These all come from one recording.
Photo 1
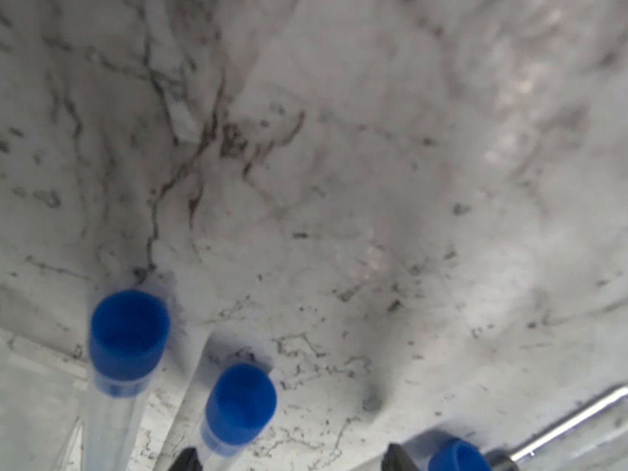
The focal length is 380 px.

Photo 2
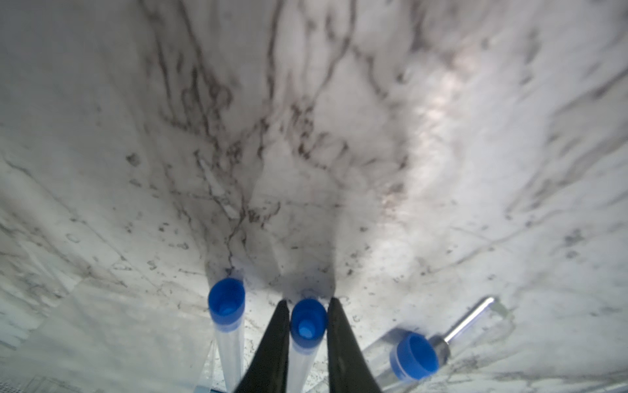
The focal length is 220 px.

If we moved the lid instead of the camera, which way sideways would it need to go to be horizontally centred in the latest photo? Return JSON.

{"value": "left"}

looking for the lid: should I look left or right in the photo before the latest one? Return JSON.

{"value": "left"}

